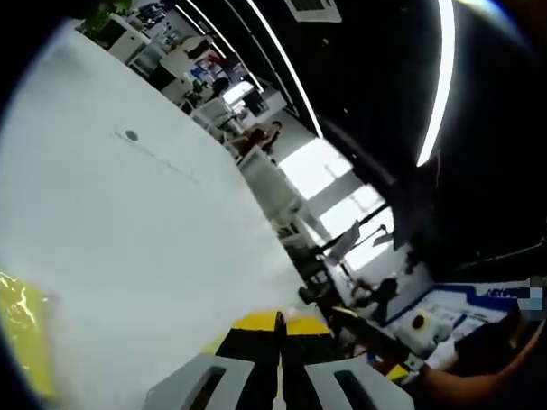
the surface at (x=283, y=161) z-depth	555 cm.
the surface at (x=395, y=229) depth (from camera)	85 cm.
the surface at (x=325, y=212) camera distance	467 cm.
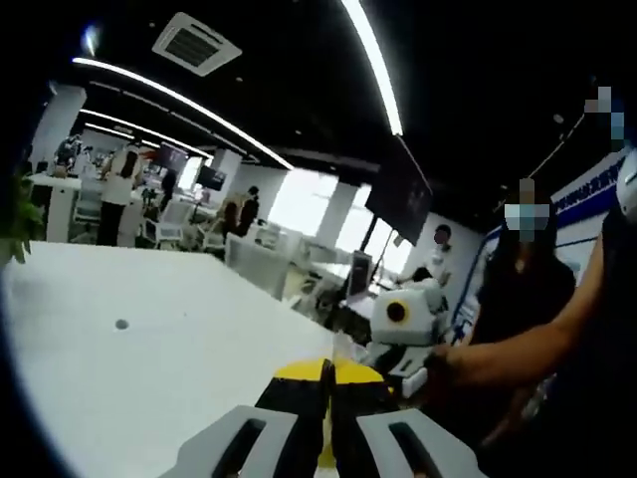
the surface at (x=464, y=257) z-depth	377 cm.
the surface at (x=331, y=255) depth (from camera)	435 cm.
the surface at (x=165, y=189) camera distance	194 cm.
